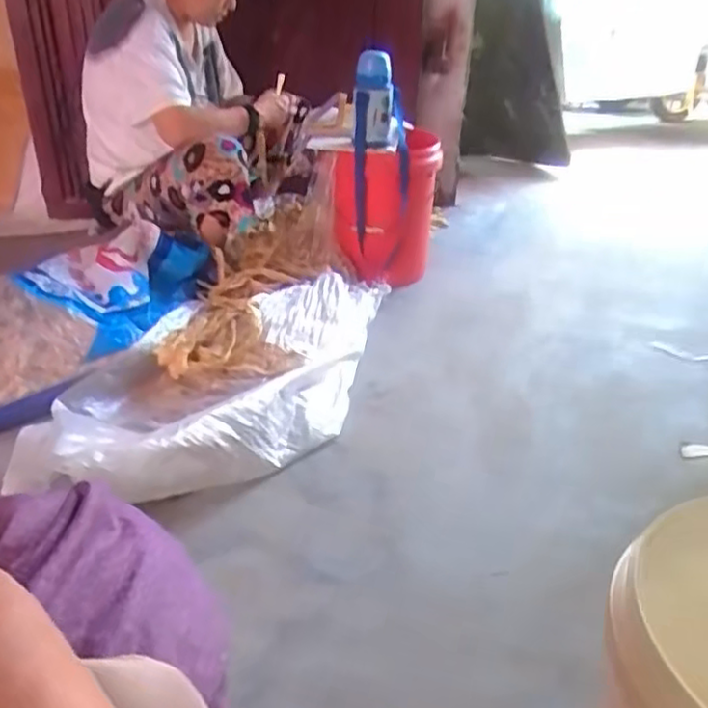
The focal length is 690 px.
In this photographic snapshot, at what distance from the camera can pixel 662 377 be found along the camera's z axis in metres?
1.369

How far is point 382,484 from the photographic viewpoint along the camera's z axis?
1071mm

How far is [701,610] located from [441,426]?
613 mm

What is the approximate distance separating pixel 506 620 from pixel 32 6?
1.755m

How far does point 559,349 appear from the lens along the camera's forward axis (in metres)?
1.431

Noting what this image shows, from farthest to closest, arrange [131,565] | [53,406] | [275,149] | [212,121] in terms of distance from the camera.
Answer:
1. [275,149]
2. [212,121]
3. [53,406]
4. [131,565]

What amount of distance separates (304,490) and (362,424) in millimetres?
183

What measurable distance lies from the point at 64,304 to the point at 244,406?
437 millimetres

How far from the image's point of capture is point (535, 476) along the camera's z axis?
110.8cm

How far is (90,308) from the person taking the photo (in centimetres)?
126.4

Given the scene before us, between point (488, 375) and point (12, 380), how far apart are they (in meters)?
0.849

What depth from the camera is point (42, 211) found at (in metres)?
1.976

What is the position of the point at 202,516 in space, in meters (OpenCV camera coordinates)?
(-0.214, 0.229, 0.983)

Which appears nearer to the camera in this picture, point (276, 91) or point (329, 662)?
point (329, 662)

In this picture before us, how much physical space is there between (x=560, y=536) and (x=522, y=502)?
0.084m

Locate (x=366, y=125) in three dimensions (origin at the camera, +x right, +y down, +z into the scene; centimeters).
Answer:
(2.7, -51.0, 154.2)

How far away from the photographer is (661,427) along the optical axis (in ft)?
3.943

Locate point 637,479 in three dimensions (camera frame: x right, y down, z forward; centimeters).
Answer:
(44.3, 19.7, 108.3)

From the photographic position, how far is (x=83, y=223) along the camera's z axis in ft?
6.263

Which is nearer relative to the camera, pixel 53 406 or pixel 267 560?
pixel 267 560

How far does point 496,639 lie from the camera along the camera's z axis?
0.839m

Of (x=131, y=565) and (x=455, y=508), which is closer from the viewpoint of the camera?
(x=131, y=565)

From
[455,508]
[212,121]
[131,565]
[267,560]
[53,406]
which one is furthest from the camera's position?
[212,121]
